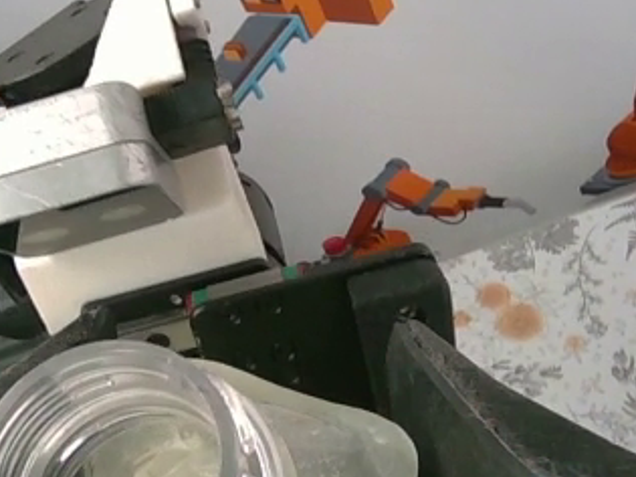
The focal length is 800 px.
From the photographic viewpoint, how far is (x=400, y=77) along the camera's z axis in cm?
73.4

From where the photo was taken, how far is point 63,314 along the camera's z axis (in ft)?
0.653

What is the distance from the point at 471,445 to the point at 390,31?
64.5 centimetres

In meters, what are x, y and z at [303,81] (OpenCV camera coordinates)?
(-0.014, -0.143, 0.725)

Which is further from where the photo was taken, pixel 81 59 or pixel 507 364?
pixel 507 364

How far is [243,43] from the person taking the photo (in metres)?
0.693

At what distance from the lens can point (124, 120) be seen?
0.515 feet

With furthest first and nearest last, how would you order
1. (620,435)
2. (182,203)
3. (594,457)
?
(620,435) → (182,203) → (594,457)

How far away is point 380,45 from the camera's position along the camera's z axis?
2.330 feet

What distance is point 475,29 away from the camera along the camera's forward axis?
71.1 cm

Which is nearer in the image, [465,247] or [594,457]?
[594,457]

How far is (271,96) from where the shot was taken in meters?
0.730

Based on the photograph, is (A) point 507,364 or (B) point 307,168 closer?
(A) point 507,364

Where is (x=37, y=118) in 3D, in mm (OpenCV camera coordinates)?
(-57, -24, 156)

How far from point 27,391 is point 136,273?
0.326ft

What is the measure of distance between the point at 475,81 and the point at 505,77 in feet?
0.092

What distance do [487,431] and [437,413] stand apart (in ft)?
0.063

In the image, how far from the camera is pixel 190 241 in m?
0.194

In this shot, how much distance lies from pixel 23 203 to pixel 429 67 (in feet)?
2.026

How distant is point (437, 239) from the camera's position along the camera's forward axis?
86.7cm

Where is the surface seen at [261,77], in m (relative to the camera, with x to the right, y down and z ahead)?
(-0.052, -0.145, 0.716)

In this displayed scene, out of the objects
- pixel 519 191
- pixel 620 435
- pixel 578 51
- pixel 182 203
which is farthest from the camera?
pixel 519 191
